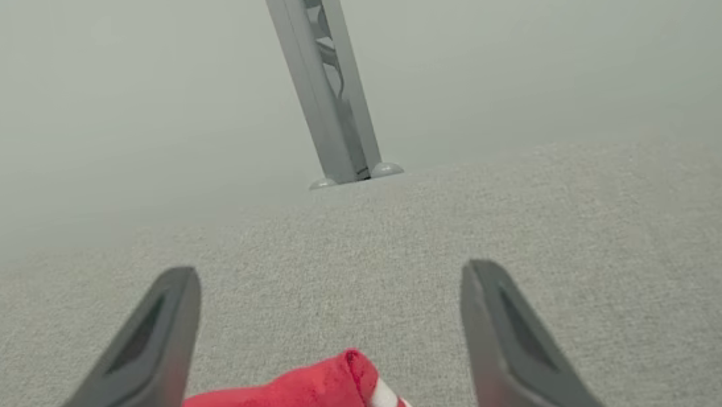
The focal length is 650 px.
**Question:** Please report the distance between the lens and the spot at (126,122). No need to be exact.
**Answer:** roughly 75 centimetres

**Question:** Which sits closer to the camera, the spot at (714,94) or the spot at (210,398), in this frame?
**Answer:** the spot at (210,398)

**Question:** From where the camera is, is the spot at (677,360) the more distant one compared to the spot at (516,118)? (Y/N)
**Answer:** N

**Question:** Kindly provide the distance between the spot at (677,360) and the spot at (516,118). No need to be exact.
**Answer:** roughly 50 centimetres

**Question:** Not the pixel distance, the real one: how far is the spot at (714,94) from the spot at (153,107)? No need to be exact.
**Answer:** roughly 60 centimetres

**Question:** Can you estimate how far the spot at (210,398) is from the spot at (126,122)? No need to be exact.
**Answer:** roughly 61 centimetres

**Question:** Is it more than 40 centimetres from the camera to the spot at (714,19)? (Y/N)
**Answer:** Y

